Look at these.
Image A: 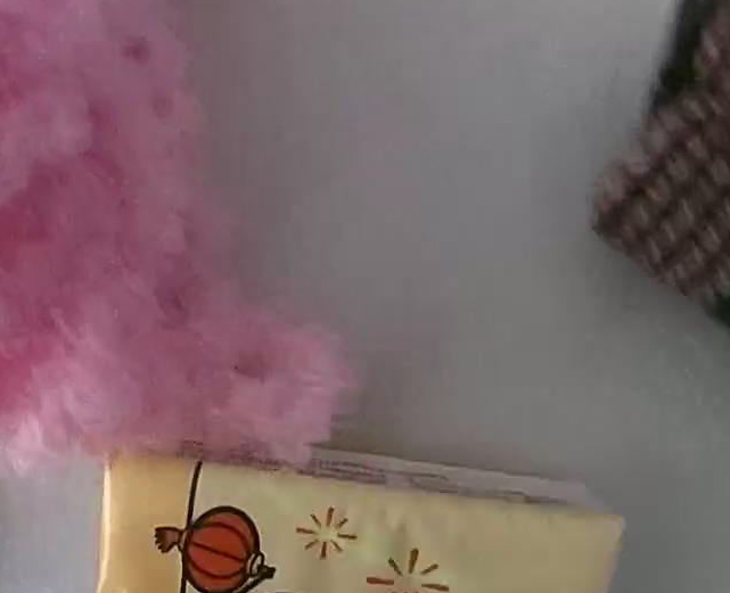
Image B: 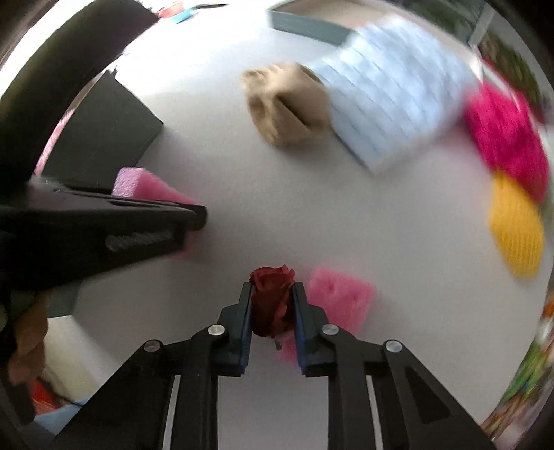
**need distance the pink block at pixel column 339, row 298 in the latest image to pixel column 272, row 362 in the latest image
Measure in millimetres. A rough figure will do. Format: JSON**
{"value_mm": 67}

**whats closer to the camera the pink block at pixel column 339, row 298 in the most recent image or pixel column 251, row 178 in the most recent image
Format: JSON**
{"value": "pink block at pixel column 339, row 298 in the most recent image"}

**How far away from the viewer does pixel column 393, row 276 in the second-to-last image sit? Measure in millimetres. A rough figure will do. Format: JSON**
{"value_mm": 121}

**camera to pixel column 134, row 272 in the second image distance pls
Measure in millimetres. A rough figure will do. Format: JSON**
{"value_mm": 153}

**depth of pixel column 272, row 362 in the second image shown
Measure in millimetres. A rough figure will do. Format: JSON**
{"value_mm": 133}

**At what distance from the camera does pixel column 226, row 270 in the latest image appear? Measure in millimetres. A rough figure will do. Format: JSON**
{"value_mm": 145}

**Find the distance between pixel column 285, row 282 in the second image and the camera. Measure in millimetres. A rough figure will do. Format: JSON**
{"value_mm": 111}

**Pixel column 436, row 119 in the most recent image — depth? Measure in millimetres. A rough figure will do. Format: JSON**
{"value_mm": 109}

